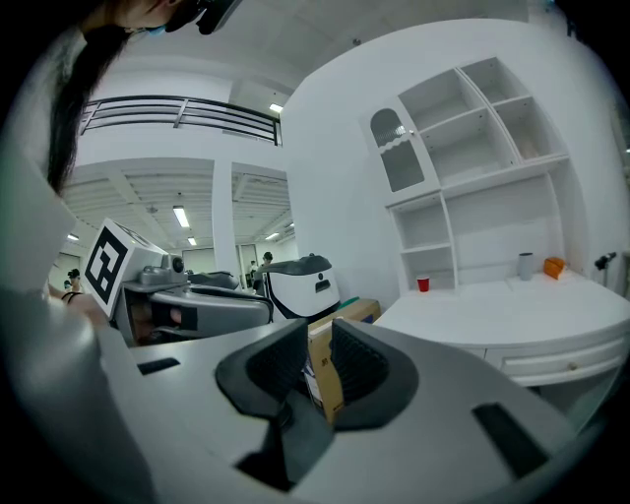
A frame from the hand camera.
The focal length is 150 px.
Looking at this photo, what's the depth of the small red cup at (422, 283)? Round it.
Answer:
69 centimetres.
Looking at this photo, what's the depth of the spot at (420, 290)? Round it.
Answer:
70 centimetres.
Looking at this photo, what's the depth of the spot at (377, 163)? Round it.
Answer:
74 centimetres.
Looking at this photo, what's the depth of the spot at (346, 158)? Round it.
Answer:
120 centimetres.
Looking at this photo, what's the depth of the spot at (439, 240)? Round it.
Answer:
74 centimetres.
